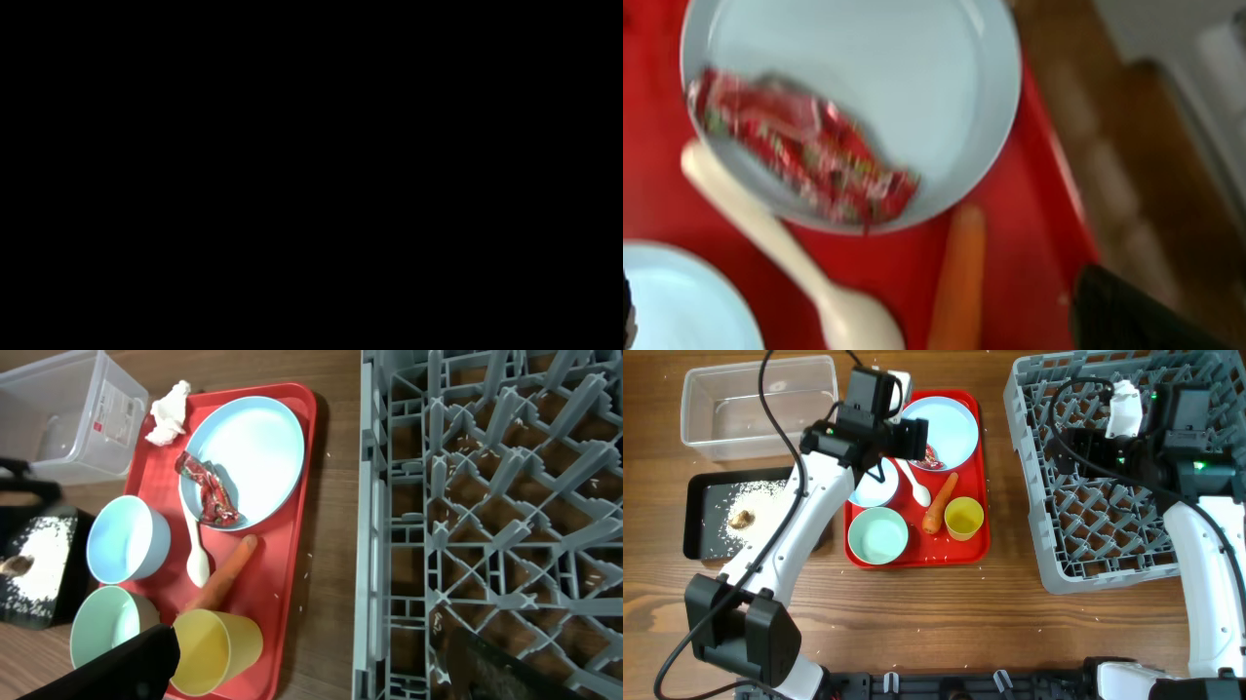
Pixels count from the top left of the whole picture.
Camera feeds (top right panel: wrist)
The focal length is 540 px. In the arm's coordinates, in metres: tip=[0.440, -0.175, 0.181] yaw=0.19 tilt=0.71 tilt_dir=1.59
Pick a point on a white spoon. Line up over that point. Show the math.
White spoon: pixel (805, 274)
Spot straight below the gripper: (800, 251)
Error right in the image ≈ 0.003 m
Error up in the image ≈ -0.011 m
Image right, in the arm's axes = (cos(yaw), sin(yaw)) = (cos(0.19), sin(0.19)) = (0.982, 0.189)
Image up, in the arm's axes = (-sin(yaw), cos(yaw)) = (-0.189, 0.982)
Move = error right × image right + error up × image up = 0.003 × (0.982, 0.189) + (-0.011) × (-0.189, 0.982) = (0.005, -0.010) m
Goal = tip + move = (0.440, -0.175) + (0.005, -0.010) = (0.445, -0.185) m
Distance to move = √(0.005² + (-0.010)²) = 0.011 m
Already lined up (within 0.02 m)? 0.011 < 0.02, so yes
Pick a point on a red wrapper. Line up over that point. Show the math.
Red wrapper: pixel (802, 145)
Spot straight below the gripper: (800, 251)
Error right in the image ≈ -0.001 m
Error up in the image ≈ 0.054 m
Image right, in the arm's axes = (cos(yaw), sin(yaw)) = (cos(0.19), sin(0.19)) = (0.982, 0.189)
Image up, in the arm's axes = (-sin(yaw), cos(yaw)) = (-0.189, 0.982)
Move = error right × image right + error up × image up = -0.001 × (0.982, 0.189) + 0.054 × (-0.189, 0.982) = (-0.011, 0.053) m
Goal = tip + move = (0.440, -0.175) + (-0.011, 0.053) = (0.429, -0.122) m
Distance to move = √((-0.011)² + 0.053²) = 0.054 m
Already lined up (within 0.02 m)? 0.054 ≥ 0.02, so no
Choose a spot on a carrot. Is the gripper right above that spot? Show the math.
Carrot: pixel (951, 307)
Spot straight below the gripper: (800, 251)
Error right in the image ≈ 0.076 m
Error up in the image ≈ -0.027 m
Image right, in the arm's axes = (cos(yaw), sin(yaw)) = (cos(0.19), sin(0.19)) = (0.982, 0.189)
Image up, in the arm's axes = (-sin(yaw), cos(yaw)) = (-0.189, 0.982)
Move = error right × image right + error up × image up = 0.076 × (0.982, 0.189) + (-0.027) × (-0.189, 0.982) = (0.080, -0.012) m
Goal = tip + move = (0.440, -0.175) + (0.080, -0.012) = (0.520, -0.187) m
Distance to move = √(0.080² + (-0.012)²) = 0.081 m
Lined up (within 0.02 m)? 0.081 ≥ 0.02, so no
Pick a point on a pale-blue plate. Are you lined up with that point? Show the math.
Pale-blue plate: pixel (870, 15)
Spot straight below the gripper: (800, 251)
Error right in the image ≈ 0.038 m
Error up in the image ≈ 0.132 m
Image right, in the arm's axes = (cos(yaw), sin(yaw)) = (cos(0.19), sin(0.19)) = (0.982, 0.189)
Image up, in the arm's axes = (-sin(yaw), cos(yaw)) = (-0.189, 0.982)
Move = error right × image right + error up × image up = 0.038 × (0.982, 0.189) + 0.132 × (-0.189, 0.982) = (0.012, 0.137) m
Goal = tip + move = (0.440, -0.175) + (0.012, 0.137) = (0.452, -0.038) m
Distance to move = √(0.012² + 0.137²) = 0.138 m
Lined up (within 0.02 m)? 0.138 ≥ 0.02, so no
